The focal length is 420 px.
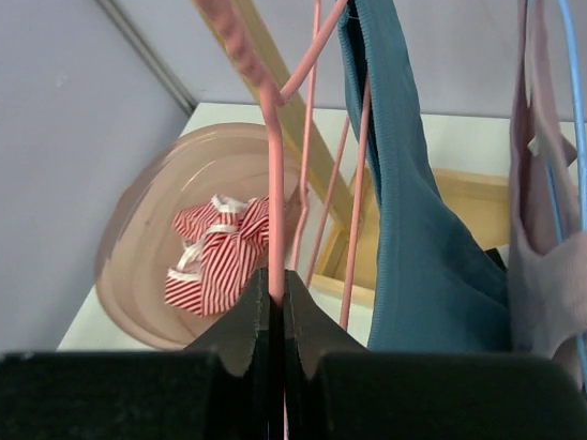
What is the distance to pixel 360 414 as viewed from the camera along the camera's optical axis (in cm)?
3.1

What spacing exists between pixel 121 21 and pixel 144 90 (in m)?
0.151

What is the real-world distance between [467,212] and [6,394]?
70.3 cm

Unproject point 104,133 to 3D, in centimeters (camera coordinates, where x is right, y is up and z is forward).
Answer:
(-40.7, 18.6, 88.8)

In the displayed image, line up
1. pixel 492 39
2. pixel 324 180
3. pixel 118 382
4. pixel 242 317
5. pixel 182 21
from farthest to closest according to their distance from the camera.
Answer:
pixel 182 21
pixel 492 39
pixel 324 180
pixel 242 317
pixel 118 382

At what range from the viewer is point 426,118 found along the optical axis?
2.597ft

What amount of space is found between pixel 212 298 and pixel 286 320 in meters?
0.608

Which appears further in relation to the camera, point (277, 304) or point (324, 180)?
point (324, 180)

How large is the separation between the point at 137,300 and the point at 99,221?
0.876ft

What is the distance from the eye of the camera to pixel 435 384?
0.106ft

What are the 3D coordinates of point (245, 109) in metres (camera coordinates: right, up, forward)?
(-0.113, 0.259, 0.986)

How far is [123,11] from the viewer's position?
84.7 centimetres

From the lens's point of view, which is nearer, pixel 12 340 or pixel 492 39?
pixel 492 39

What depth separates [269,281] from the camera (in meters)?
0.127

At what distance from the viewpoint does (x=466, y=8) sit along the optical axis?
58.2 cm

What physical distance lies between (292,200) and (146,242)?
358 millimetres

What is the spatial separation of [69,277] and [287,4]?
0.701m

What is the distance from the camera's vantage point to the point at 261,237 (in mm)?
665

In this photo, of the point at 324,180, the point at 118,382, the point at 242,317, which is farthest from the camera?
the point at 324,180

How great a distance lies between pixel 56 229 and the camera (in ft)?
2.741

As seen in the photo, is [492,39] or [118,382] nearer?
[118,382]

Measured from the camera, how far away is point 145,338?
639 millimetres

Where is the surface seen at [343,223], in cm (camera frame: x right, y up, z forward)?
(7.6, -0.5, 65.1)
